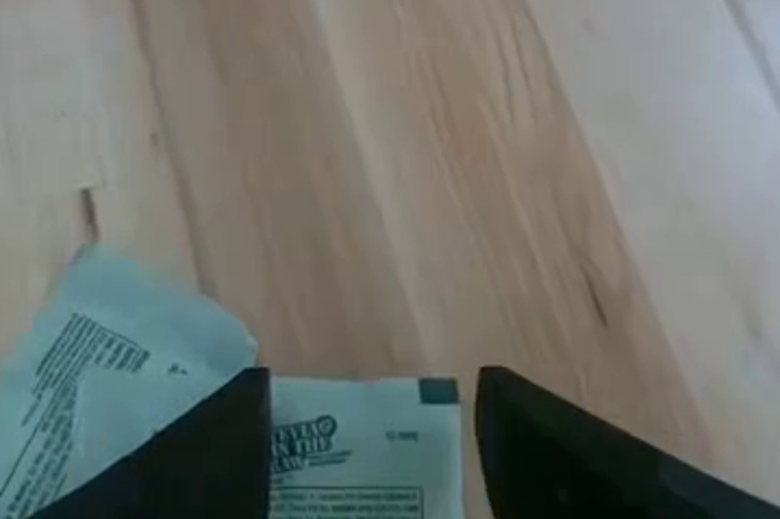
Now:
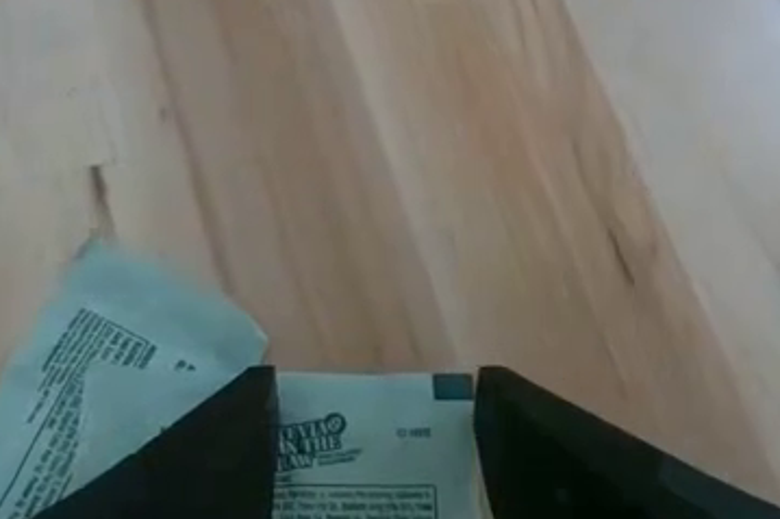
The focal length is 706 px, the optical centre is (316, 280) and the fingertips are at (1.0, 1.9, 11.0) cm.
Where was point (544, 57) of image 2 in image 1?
[528, 104]
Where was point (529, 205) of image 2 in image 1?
[509, 244]
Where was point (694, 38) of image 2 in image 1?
[669, 91]
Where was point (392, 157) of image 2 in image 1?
[378, 190]
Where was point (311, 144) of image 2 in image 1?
[300, 173]
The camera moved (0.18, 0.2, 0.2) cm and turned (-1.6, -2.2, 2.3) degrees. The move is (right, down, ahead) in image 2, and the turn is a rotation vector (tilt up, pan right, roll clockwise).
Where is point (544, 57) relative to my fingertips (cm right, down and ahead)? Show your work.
Match in image 1: (528, 104)
Lens distortion: small, but the parallax is too slight for a reliable depth
Estimated depth ≈ 13.0 cm
Right of the camera = (x − centre x) × depth ÷ focal length = (544 − 316) × 13.0 ÷ 706 = 4.2 cm
Down from the camera = (y − centre y) × depth ÷ focal length = (57 − 280) × 13.0 ÷ 706 = -4.1 cm
From the fingertips = (right, down, depth) − fingertips = (4.2, -4.1, 13.0) − (1.0, 1.9, 11.0) = (3.2, -6.0, 2.0) cm
Between the fingers? no
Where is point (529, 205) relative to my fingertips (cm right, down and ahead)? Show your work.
Match in image 1: (509, 244)
Lens distortion: small, but the parallax is too slight for a reliable depth
Estimated depth ≈ 12.2 cm
Right of the camera = (x − centre x) × depth ÷ focal length = (529 − 316) × 12.2 ÷ 706 = 3.7 cm
Down from the camera = (y − centre y) × depth ÷ focal length = (205 − 280) × 12.2 ÷ 706 = -1.3 cm
From the fingertips = (right, down, depth) − fingertips = (3.7, -1.3, 12.2) − (1.0, 1.9, 11.0) = (2.7, -3.2, 1.2) cm
Between the fingers? no
